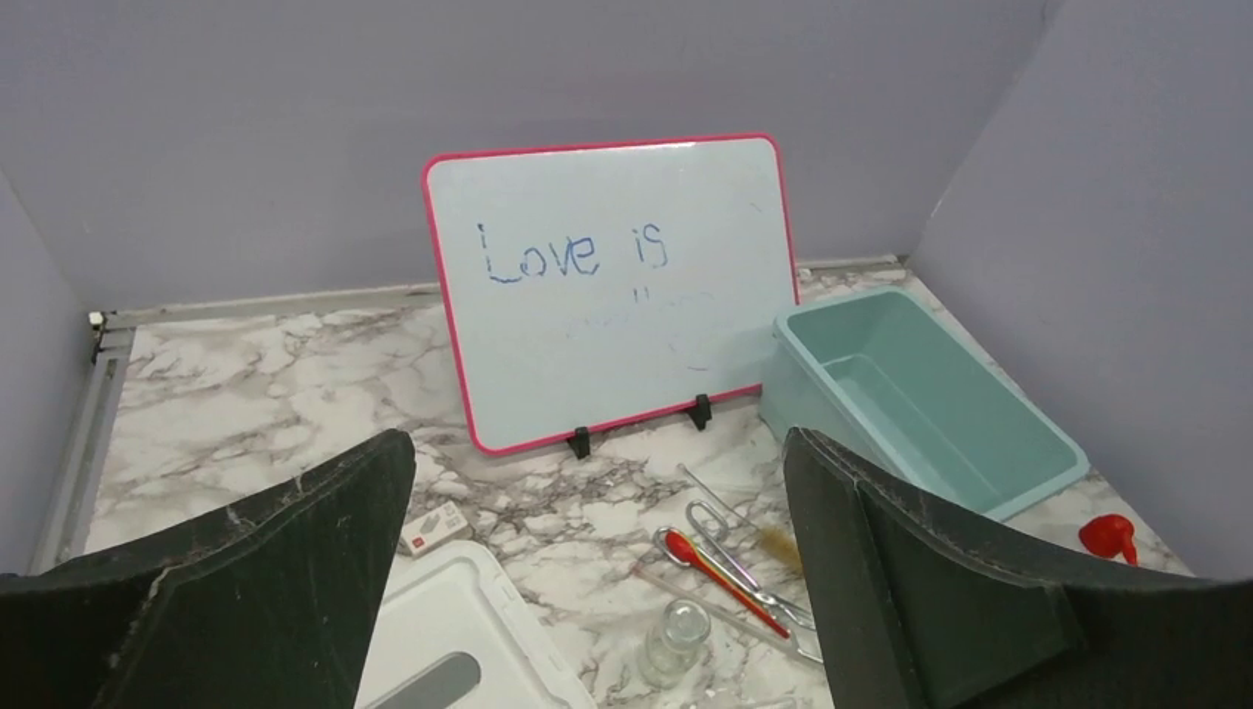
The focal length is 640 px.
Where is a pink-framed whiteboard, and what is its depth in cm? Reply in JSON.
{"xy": [615, 262], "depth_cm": 68.9}
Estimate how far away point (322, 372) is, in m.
0.70
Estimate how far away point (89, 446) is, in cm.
60.9
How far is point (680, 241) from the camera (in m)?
0.72
